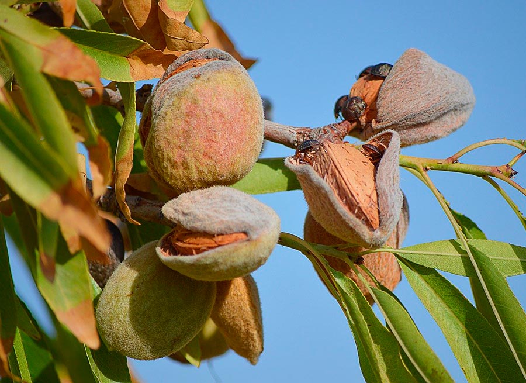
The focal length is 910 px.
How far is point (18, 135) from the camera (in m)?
0.18
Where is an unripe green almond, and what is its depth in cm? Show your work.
Pixel: (202, 123)
Edge pixels: (181, 192), (223, 52)
Apparent size = sqrt((223 - 181)^2 + (192 - 52)^2) = 146 px
Real size: about 3.7 cm
Distance from the camera = focal length * real size / apparent size = 910 * 3.7 / 146 = 23.1 cm
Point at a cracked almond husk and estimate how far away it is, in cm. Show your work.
Pixel: (414, 100)
Edge pixels: (350, 96), (473, 93)
Apparent size = sqrt((473 - 350)^2 + (96 - 93)^2) = 123 px
Real size: about 3.9 cm
Distance from the camera = focal length * real size / apparent size = 910 * 3.9 / 123 = 28.9 cm
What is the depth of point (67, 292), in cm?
19.0
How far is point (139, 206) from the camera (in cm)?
26.5
